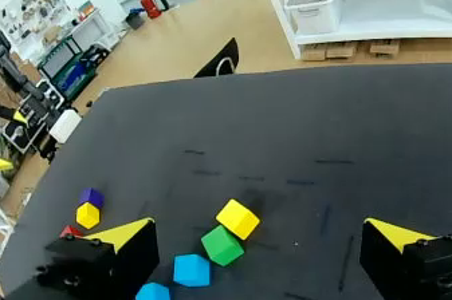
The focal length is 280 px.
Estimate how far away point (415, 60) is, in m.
1.411
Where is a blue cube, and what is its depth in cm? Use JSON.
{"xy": [189, 267], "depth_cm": 26.6}
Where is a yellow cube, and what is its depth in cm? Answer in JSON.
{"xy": [235, 214], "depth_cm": 29.3}
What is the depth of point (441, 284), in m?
0.061
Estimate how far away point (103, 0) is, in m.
4.303
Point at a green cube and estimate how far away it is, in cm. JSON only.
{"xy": [223, 247], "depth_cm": 27.0}
